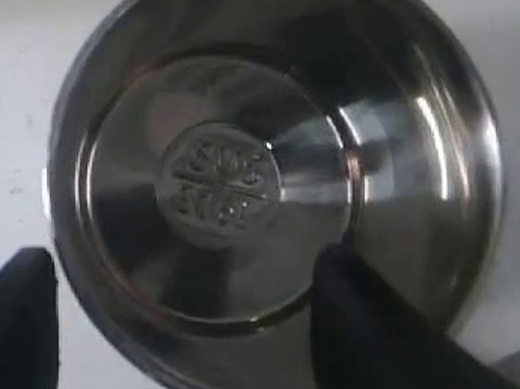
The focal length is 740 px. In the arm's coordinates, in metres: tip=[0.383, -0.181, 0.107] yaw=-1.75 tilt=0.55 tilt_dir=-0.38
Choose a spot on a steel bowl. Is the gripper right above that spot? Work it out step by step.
Steel bowl: at (367, 142)
Where the gripper would land: (142, 271)
Gap right in the image ≈ 0.047 m
Gap up in the image ≈ 0.031 m
Image right, in the arm's axes = (cos(yaw), sin(yaw)) = (cos(-1.75), sin(-1.75)) = (-0.178, -0.984)
Image up, in the arm's axes = (-sin(yaw), cos(yaw)) = (0.984, -0.178)
Move = gap right × image right + gap up × image up = 0.047 × (-0.178, -0.984) + 0.031 × (0.984, -0.178) = (0.022, -0.052) m
New position = tip + move = (0.383, -0.181) + (0.022, -0.052) = (0.405, -0.233) m
Length of the move = √(0.022² + (-0.052)²) = 0.056 m
Lined up (within 0.02 m)? 0.056 ≥ 0.02, so no
